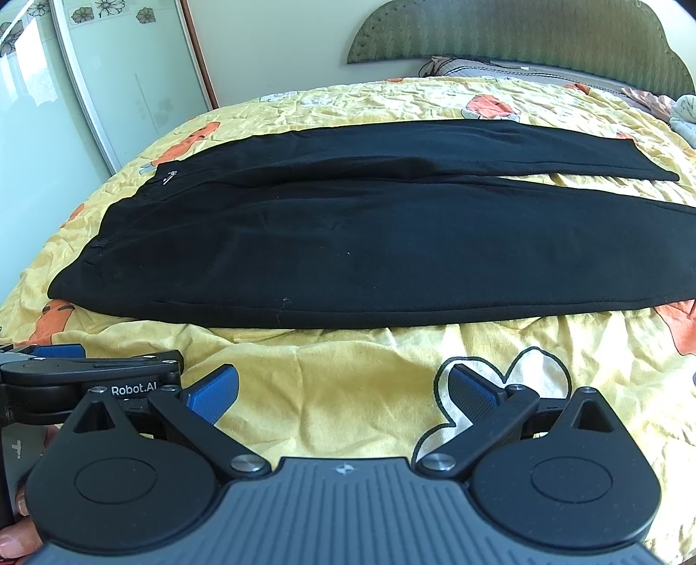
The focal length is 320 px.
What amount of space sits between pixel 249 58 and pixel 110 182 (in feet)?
4.063

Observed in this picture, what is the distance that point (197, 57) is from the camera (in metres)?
1.228

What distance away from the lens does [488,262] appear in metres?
0.211

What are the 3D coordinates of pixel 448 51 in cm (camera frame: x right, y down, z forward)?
(46.5, -110.2, 113.1)

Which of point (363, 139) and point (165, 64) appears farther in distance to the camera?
point (165, 64)

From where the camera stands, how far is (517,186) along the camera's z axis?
0.276m

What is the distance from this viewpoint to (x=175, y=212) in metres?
0.324

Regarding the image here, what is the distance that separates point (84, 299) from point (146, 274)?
8.2cm

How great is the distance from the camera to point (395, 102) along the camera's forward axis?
528 millimetres

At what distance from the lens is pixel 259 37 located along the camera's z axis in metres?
1.199

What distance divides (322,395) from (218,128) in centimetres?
66.4

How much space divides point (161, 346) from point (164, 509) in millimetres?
188

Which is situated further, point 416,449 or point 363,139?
point 363,139

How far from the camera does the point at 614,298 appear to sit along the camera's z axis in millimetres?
169

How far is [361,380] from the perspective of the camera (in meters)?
0.167

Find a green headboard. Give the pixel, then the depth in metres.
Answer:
[521, 39], 0.987 metres

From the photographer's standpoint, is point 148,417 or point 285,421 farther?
point 285,421

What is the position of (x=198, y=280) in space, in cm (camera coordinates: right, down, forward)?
(-11.9, -0.9, 24.1)
